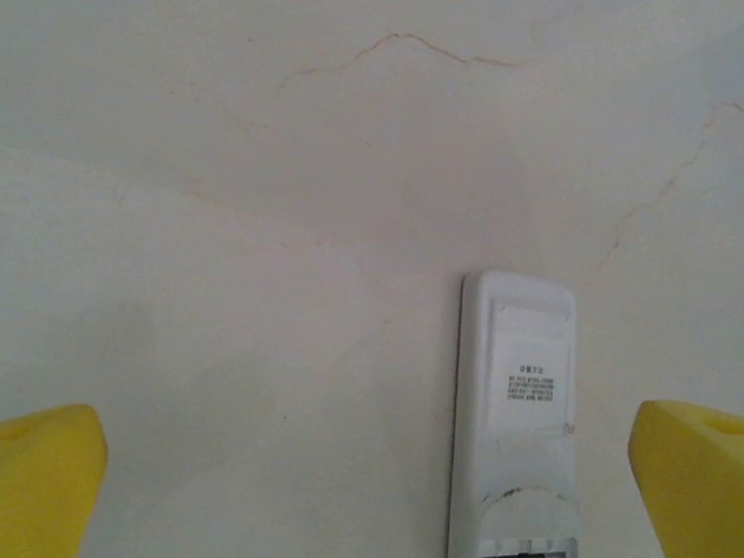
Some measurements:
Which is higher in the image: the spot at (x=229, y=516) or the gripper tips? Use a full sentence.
In the image, the gripper tips appear higher than the spot at (x=229, y=516).
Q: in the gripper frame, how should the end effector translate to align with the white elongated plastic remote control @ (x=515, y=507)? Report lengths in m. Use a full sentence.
The horizontal and vertical correction to target the white elongated plastic remote control is 0.060 m right and 0.116 m down.
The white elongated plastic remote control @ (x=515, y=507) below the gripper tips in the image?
Yes.
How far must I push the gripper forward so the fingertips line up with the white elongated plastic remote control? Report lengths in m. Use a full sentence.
The axial distance from the jaws to the white elongated plastic remote control is 0.072 m.
